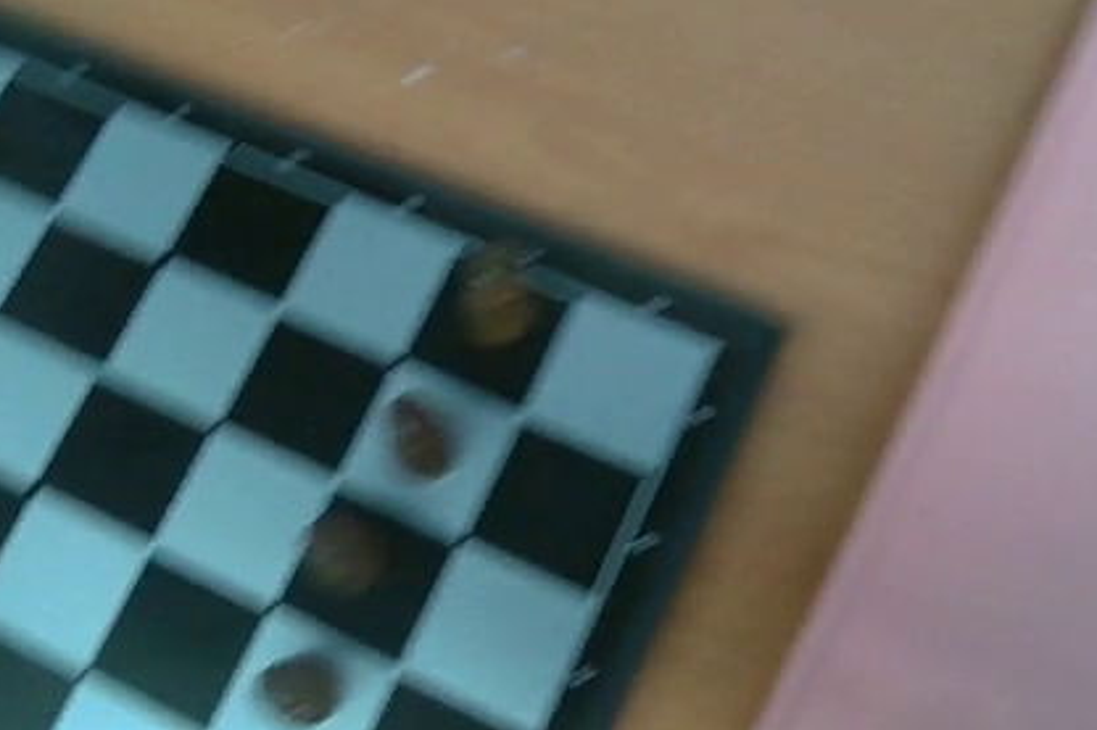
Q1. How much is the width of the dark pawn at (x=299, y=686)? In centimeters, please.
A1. approximately 1.6 cm

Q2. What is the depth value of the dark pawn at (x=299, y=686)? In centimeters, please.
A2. approximately 22.1 cm

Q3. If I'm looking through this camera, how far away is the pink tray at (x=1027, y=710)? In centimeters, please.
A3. approximately 22.6 cm

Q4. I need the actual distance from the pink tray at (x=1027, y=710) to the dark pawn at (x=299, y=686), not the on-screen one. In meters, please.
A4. approximately 0.160 m

